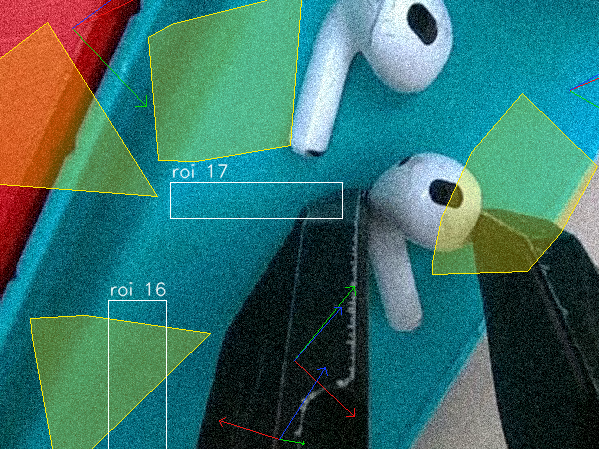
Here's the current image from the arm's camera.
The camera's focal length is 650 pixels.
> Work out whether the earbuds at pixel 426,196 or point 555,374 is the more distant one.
earbuds at pixel 426,196
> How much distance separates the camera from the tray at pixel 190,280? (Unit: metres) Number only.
0.107
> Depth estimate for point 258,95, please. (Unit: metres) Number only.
0.097
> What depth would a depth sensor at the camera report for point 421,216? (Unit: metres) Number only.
0.092
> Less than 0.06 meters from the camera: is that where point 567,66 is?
Nope.
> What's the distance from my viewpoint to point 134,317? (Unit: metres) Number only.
0.108
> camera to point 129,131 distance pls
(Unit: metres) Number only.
0.089
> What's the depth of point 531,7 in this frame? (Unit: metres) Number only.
0.097
